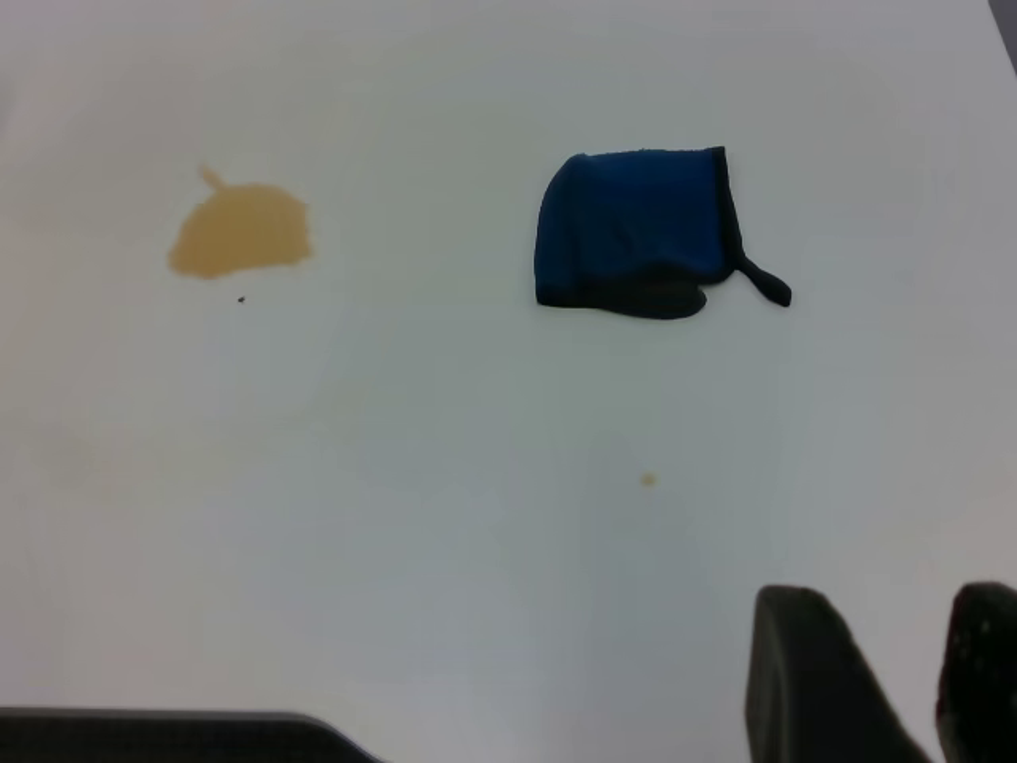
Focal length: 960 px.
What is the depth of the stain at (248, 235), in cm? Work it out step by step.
True size ≈ 8.5 cm
Opposite edges: (188, 219), (311, 253)
Size in pixels = √((311 - 188)² + (253 - 219)²) = 128 px
Distance from the camera = focal length · true size / size in pixels = 960 · 8.5 / 128 = 63.8 cm
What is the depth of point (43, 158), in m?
0.650
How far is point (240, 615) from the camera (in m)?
0.482
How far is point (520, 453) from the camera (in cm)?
52.5
